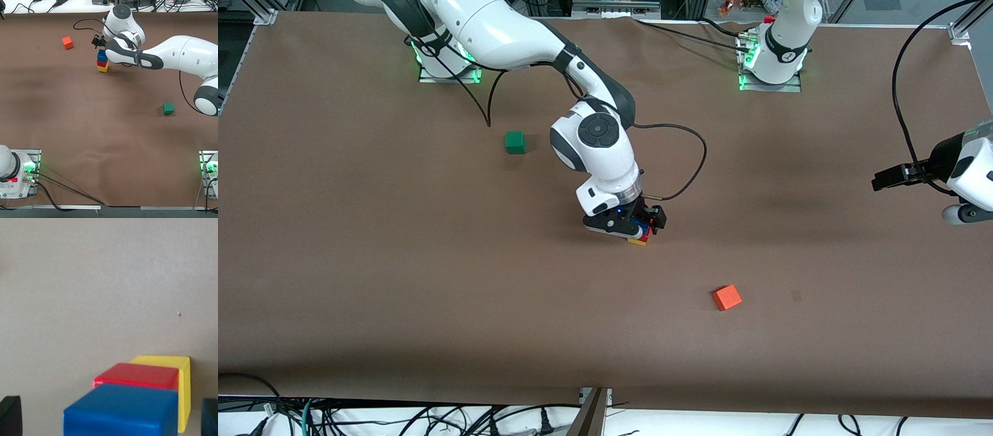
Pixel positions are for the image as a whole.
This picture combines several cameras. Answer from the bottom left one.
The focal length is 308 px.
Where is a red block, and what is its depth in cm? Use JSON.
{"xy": [136, 376], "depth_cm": 20.4}
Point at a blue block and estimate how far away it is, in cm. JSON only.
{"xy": [122, 435], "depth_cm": 13.9}
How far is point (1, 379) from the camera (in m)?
0.34
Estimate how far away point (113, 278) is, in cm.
30.2
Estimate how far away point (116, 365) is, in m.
0.24
